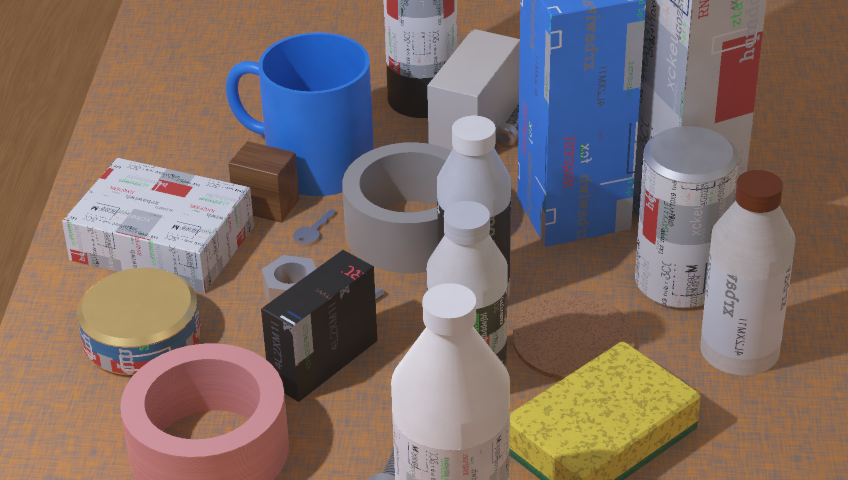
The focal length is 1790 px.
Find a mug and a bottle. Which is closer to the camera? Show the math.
Mug: at (312, 116), depth ≈ 137.3 cm
Bottle: at (748, 278), depth ≈ 119.6 cm
Compare the depths: 119.6 < 137.3
Answer: bottle
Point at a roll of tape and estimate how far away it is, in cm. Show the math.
Pixel: (202, 390)
Edges: (121, 411), (285, 411)
Apparent span = 285 - 121 = 164 px
True span ≈ 10.7 cm
Depth = focal length · true span / apparent span = 1790 · 10.7 / 164 = 116.8 cm
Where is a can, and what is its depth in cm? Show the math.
Pixel: (137, 318)
Edges: (82, 343), (193, 290)
Apparent span = √((193 - 82)² + (343 - 290)²) = 123 px
True span ≈ 8.6 cm
Depth = focal length · true span / apparent span = 1790 · 8.6 / 123 = 125.2 cm
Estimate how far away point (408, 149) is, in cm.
138.6
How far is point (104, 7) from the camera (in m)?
3.338
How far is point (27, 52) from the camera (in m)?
3.222
